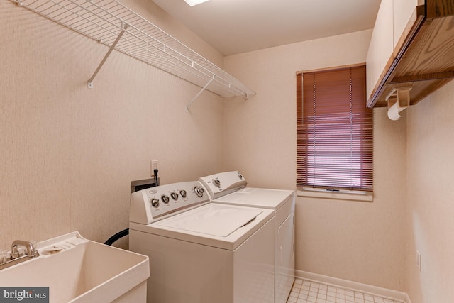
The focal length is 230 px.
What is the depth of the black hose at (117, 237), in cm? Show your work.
Edges: (105, 244), (129, 229)
Real size ≈ 17.8 cm
Size in pixels = sqrt((129 - 105)^2 + (244 - 229)^2) = 28 px
Distance = focal length * real size / size in pixels = 230 * 17.8 / 28 = 146.2 cm
